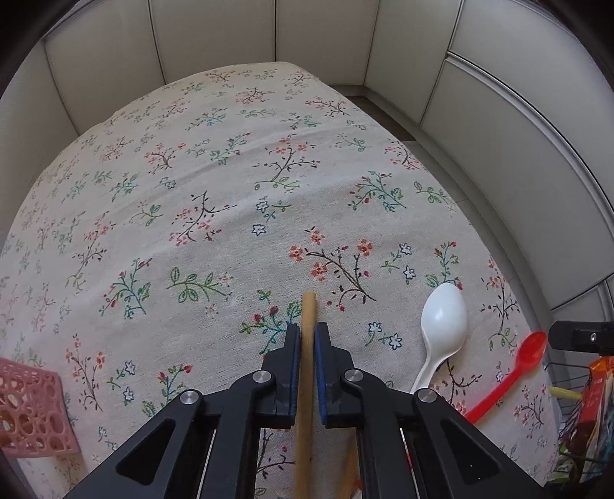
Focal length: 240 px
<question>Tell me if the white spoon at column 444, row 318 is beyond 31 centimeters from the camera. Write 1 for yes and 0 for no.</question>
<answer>0</answer>
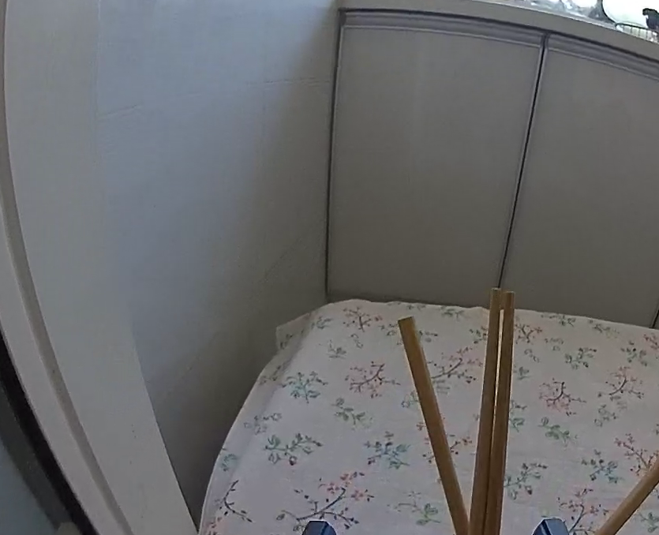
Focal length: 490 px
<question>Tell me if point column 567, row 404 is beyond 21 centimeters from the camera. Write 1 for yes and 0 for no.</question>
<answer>1</answer>
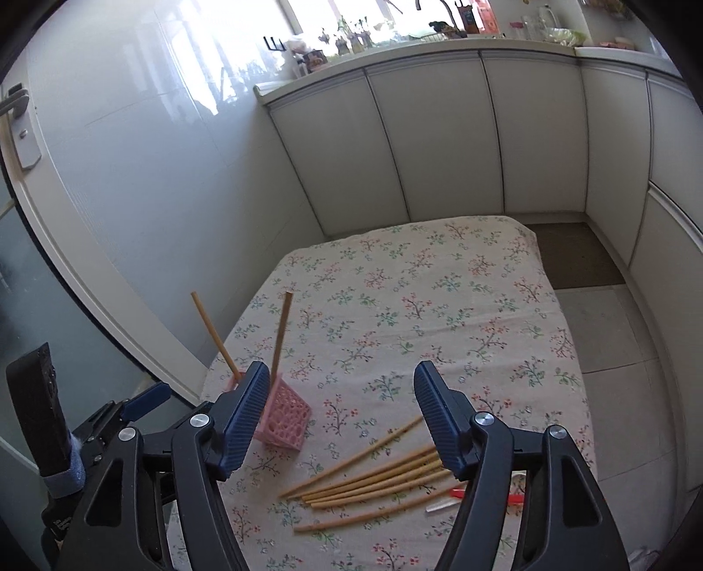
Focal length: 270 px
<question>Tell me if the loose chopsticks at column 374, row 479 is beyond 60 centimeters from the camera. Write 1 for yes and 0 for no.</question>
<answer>0</answer>
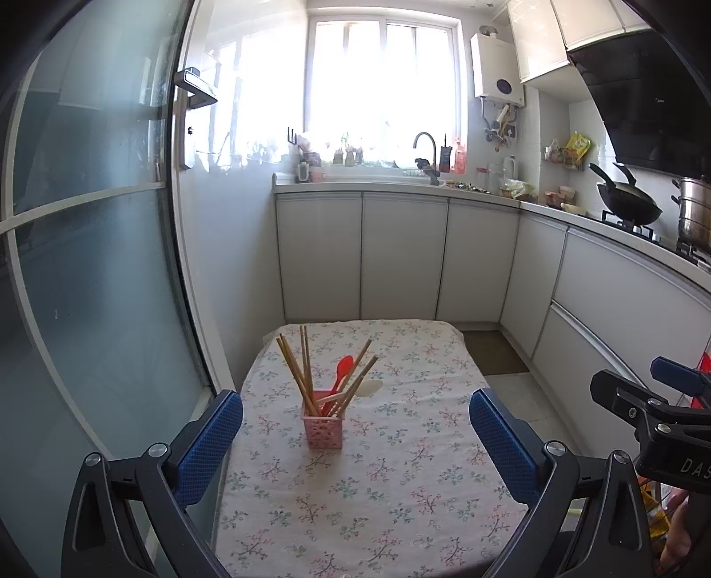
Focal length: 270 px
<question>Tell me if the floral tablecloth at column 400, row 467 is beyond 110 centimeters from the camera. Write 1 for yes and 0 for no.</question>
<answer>0</answer>
